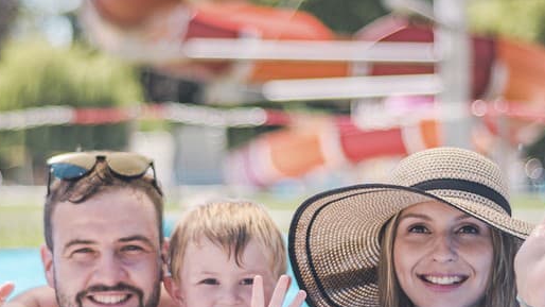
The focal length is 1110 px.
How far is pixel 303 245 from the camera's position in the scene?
9.63ft

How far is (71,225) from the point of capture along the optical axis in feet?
9.74

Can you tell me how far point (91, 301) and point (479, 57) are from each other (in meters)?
12.5

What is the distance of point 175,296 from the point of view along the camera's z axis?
3027mm

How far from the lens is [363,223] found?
9.43 feet

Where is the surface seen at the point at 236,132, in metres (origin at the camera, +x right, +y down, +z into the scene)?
(-1.04, -0.62, 32.67)

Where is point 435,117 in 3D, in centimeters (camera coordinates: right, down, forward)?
(225, -50, 1546)

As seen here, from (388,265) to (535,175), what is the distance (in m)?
28.7

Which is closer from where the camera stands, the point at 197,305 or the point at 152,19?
the point at 197,305

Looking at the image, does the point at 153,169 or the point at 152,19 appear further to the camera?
the point at 152,19

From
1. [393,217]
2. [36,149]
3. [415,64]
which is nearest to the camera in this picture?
[393,217]

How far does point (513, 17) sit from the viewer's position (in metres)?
29.6

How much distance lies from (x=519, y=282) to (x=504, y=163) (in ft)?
36.7

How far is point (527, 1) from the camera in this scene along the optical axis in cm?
2971

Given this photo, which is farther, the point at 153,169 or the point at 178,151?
the point at 178,151

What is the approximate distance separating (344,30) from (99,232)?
106ft

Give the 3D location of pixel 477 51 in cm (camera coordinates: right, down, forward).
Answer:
(273, -135, 1489)

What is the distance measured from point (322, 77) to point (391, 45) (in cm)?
193

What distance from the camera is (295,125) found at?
762 inches

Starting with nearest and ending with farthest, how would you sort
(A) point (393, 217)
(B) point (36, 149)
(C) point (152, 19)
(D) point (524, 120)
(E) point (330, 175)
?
(A) point (393, 217), (C) point (152, 19), (D) point (524, 120), (E) point (330, 175), (B) point (36, 149)

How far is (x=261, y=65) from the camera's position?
51.8ft

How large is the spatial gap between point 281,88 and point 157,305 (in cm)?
1453

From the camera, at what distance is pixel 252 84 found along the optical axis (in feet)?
55.0
